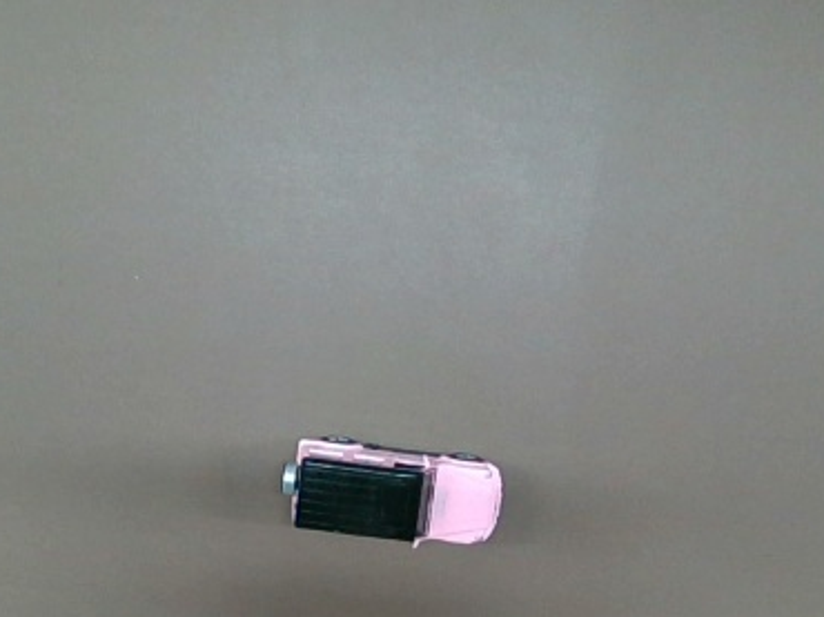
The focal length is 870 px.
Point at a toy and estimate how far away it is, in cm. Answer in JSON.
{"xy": [352, 488], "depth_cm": 48.9}
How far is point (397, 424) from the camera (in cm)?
54.2
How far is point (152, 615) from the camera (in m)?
0.558
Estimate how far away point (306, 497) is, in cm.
49.0
